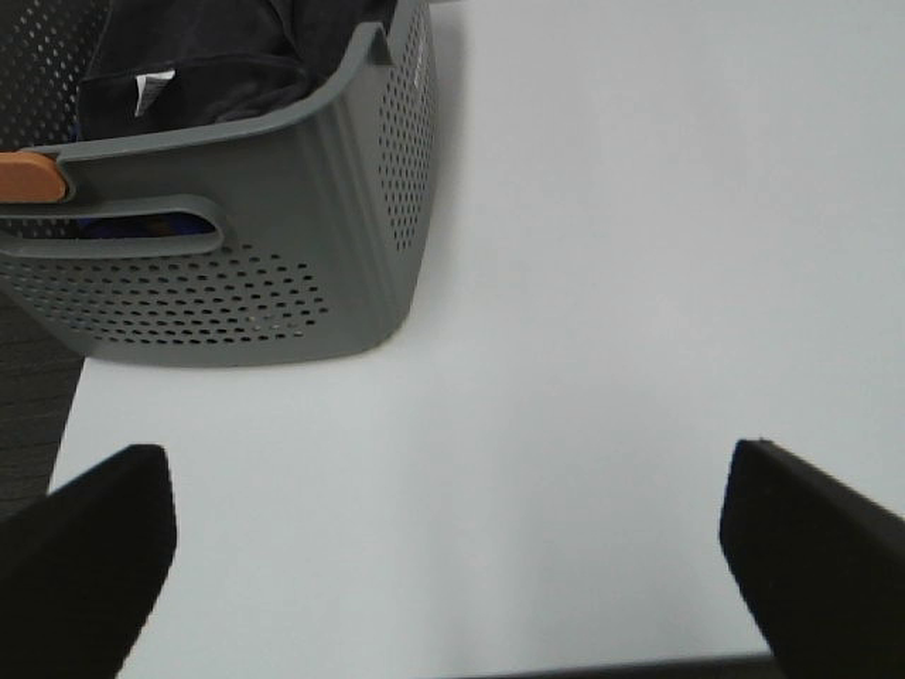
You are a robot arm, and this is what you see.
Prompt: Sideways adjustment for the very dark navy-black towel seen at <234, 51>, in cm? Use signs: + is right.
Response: -14.2

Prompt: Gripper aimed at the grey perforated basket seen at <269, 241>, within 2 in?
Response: No.

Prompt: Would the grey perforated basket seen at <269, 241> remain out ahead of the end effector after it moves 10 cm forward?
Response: Yes.

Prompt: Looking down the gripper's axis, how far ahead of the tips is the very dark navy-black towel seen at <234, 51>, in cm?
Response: 41.4

